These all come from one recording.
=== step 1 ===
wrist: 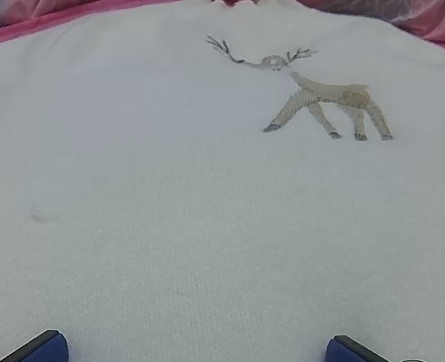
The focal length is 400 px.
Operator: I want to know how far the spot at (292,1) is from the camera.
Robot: 45.5 centimeters
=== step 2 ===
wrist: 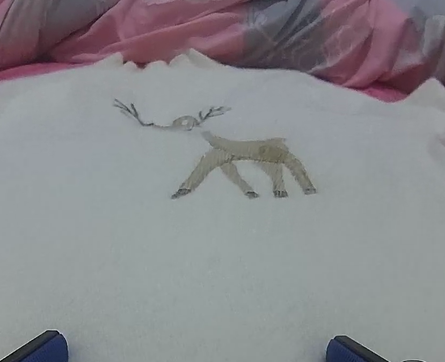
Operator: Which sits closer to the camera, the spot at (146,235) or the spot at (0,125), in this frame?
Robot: The spot at (146,235)
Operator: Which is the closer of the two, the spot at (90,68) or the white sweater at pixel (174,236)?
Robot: The white sweater at pixel (174,236)
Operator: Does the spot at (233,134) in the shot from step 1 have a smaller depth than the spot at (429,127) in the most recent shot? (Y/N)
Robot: Y
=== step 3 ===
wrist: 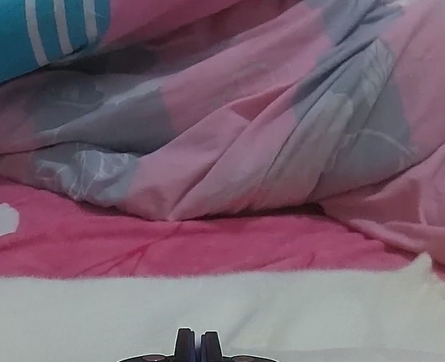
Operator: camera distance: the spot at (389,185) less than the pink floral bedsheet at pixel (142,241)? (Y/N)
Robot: N
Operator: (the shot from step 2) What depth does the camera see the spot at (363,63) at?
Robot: 55.0 centimeters
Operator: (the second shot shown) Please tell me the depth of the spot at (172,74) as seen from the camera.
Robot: 42.2 centimeters
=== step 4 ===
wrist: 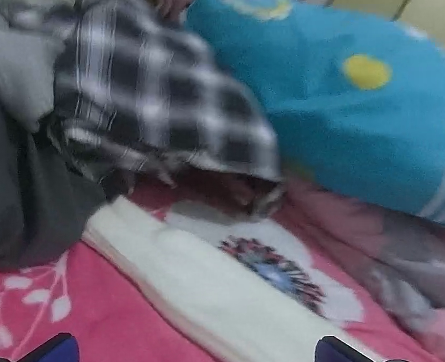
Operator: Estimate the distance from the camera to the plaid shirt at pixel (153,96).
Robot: 34.6 centimeters
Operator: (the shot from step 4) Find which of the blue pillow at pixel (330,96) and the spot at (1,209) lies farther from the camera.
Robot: The blue pillow at pixel (330,96)
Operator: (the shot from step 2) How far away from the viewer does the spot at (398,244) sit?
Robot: 20.5 centimeters
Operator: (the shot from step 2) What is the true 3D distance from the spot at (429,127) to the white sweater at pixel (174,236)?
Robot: 32.6 centimeters
